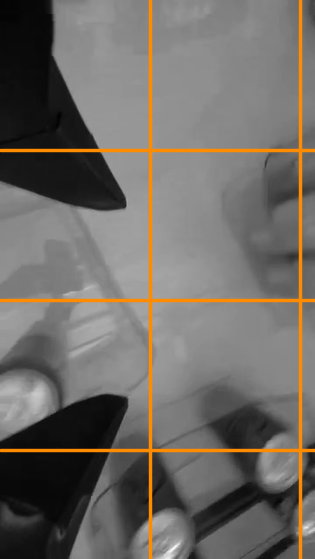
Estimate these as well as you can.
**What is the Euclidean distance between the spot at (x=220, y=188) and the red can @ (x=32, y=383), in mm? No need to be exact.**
Close to 337mm.

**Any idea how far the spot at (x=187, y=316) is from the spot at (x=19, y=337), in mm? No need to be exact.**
approx 212mm

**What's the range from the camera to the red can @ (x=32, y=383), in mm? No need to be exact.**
Estimated at 209mm.

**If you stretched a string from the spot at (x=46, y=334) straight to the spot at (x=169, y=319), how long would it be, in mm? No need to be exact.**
About 155mm apart.

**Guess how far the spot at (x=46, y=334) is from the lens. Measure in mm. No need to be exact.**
Somewhere near 336mm.

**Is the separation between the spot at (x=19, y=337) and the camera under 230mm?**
no

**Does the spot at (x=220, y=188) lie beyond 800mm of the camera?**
no

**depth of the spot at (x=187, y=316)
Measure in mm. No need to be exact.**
About 387mm.

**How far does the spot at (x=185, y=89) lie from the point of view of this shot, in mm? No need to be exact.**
Its depth is about 384mm.

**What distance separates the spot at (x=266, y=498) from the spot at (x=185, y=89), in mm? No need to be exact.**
They're about 513mm apart.

